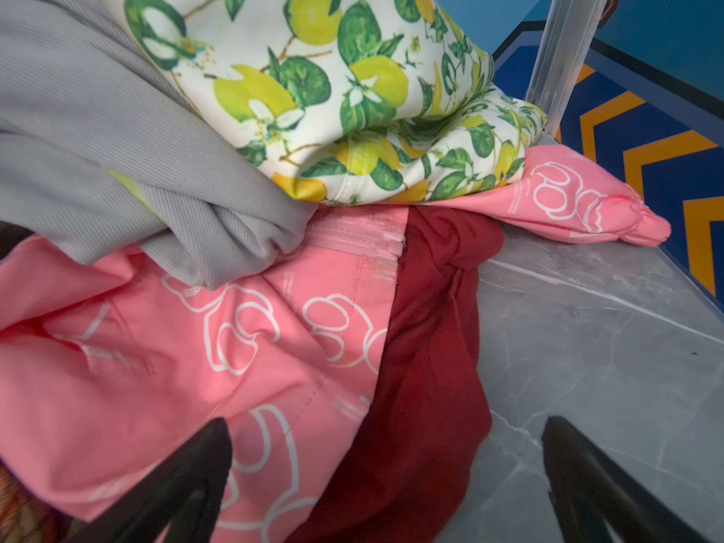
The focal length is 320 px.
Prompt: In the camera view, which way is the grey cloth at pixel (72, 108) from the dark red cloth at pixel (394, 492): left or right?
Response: Left

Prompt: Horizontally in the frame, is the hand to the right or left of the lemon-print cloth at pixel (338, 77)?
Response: Right

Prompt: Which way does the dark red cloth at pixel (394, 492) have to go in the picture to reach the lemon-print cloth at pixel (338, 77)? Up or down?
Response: Up

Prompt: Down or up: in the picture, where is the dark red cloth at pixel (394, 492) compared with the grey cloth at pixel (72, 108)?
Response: Down

